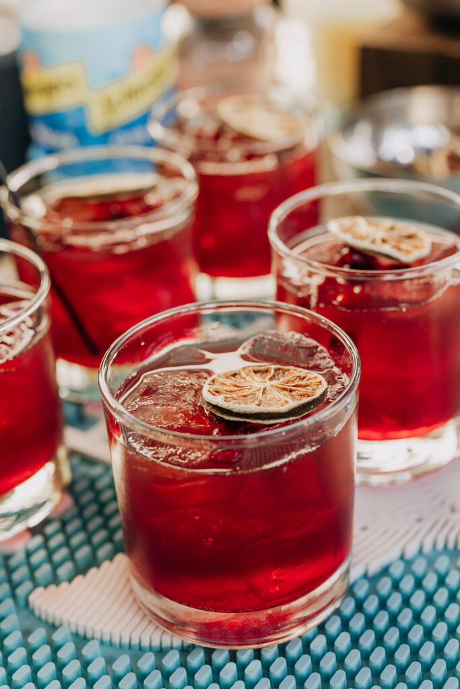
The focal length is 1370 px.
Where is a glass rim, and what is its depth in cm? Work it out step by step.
Location: (226, 440)
Edge pixels: (100, 382), (358, 366)
Size in pixels = sqrt((358 - 100)^2 + (382 - 366)^2) = 258 px
True size ≈ 8.4 cm
Distance from the camera = focal length * true size / size in pixels = 1370 * 8.4 / 258 = 44.6 cm
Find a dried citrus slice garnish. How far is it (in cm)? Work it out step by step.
Location: (263, 393)
Edge pixels: (203, 397), (325, 389)
Size in pixels = sqrt((325 - 203)^2 + (397 - 389)^2) = 122 px
True size ≈ 4.0 cm
Distance from the camera = focal length * true size / size in pixels = 1370 * 4.0 / 122 = 44.9 cm
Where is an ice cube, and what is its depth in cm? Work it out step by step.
Location: (287, 350)
Edge pixels: (242, 344), (333, 360)
Size in pixels = sqrt((333 - 242)^2 + (360 - 344)^2) = 92 px
True size ≈ 3.2 cm
Distance from the camera = focal length * true size / size in pixels = 1370 * 3.2 / 92 = 47.7 cm
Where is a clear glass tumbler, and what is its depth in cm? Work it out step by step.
Location: (232, 478)
Edge pixels: (212, 302), (251, 643)
Size in pixels = sqrt((251 - 212)^2 + (643 - 302)^2) = 343 px
True size ≈ 11.3 cm
Distance from the camera = focal length * true size / size in pixels = 1370 * 11.3 / 343 = 45.1 cm
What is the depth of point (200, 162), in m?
0.64
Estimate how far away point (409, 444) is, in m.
0.52
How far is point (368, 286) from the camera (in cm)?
49.7
